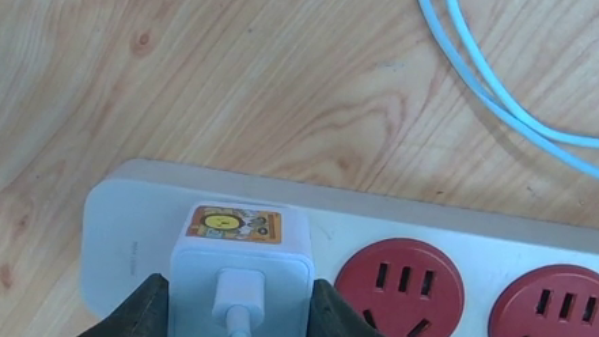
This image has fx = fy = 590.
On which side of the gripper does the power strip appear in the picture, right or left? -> left
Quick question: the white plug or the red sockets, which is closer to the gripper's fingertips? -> white plug
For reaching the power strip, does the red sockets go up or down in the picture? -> up
